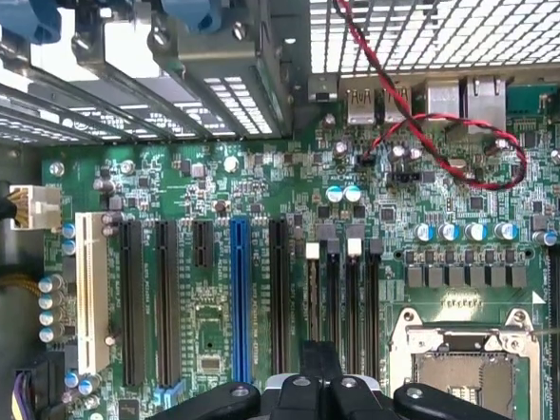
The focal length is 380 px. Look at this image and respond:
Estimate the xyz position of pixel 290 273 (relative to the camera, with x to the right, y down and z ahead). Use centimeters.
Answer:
(0.6, 3.4, 20.2)

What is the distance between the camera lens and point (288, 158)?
20.2 centimetres

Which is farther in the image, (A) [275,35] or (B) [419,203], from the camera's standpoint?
(B) [419,203]

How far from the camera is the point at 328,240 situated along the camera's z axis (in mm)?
183

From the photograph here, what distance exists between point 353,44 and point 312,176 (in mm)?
79

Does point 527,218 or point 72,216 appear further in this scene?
point 72,216

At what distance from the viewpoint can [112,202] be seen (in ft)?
0.69

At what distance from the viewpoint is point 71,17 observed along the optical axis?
9.6 centimetres

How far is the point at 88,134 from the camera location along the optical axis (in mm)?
190

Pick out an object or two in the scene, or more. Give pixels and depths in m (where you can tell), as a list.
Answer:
- CPU socket (469, 359): 0.192 m
- red-black wire (440, 122)

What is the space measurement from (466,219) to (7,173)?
24.5 cm

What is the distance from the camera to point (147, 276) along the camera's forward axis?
210 millimetres

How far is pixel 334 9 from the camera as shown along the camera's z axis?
111 millimetres

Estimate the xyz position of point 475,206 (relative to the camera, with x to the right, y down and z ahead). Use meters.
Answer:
(0.102, -0.002, 0.192)

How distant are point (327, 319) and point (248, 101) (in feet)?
0.40

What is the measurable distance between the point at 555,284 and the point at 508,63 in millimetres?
114

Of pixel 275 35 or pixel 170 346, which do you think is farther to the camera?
pixel 170 346

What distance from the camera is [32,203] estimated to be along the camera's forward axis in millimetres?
191
